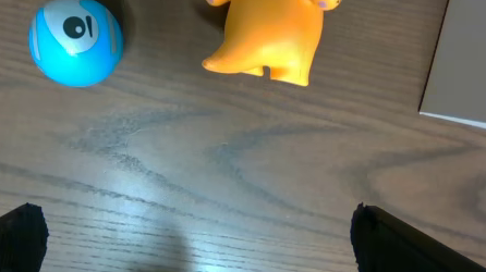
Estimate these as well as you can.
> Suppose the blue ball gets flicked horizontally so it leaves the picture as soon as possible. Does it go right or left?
left
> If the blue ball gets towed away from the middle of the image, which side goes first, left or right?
left
